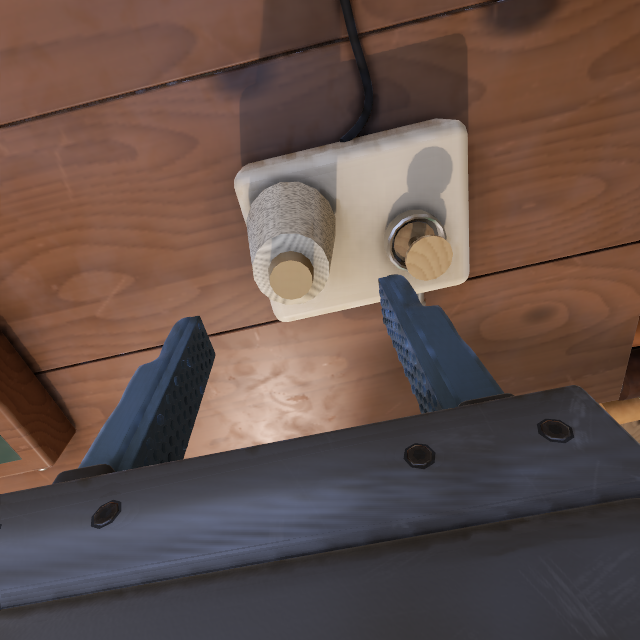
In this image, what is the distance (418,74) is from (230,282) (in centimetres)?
21.6

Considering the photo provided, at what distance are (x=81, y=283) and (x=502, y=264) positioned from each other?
37.5cm

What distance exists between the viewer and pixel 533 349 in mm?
393

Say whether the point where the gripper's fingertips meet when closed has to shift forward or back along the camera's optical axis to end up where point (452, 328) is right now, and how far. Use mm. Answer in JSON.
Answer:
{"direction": "back", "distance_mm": 46}

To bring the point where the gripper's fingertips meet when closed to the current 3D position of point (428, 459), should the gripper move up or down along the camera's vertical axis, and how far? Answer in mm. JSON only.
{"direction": "down", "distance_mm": 22}

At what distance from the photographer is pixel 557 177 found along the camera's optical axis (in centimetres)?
30.7

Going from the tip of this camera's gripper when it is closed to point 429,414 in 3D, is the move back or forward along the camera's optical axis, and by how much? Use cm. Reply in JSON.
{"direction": "back", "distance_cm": 8.8}

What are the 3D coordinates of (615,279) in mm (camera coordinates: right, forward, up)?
(282, 358, 39)

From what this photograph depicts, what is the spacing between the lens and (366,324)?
36.5 centimetres

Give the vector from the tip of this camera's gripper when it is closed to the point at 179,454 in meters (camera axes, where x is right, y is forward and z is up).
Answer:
(-0.030, -0.044, -0.040)

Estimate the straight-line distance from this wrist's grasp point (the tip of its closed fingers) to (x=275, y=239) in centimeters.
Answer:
4.5

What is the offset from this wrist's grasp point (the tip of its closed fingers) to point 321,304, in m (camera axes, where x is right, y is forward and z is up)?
(0.012, 0.143, 0.011)

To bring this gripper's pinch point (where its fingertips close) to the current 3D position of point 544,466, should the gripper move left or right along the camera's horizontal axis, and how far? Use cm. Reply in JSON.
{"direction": "right", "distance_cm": 4.2}

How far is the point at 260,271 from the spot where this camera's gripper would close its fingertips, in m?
0.042

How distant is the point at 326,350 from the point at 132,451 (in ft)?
0.957

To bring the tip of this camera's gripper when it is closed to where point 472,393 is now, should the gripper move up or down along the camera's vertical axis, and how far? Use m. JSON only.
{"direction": "down", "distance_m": 0.017}

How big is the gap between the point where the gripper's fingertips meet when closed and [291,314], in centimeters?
14.6

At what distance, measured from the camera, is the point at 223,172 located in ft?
0.950

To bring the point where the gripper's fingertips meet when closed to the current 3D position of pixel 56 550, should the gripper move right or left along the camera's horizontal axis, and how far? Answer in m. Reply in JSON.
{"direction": "left", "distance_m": 0.029}

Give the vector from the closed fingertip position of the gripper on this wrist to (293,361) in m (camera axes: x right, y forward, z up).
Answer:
(-0.016, 0.229, -0.043)
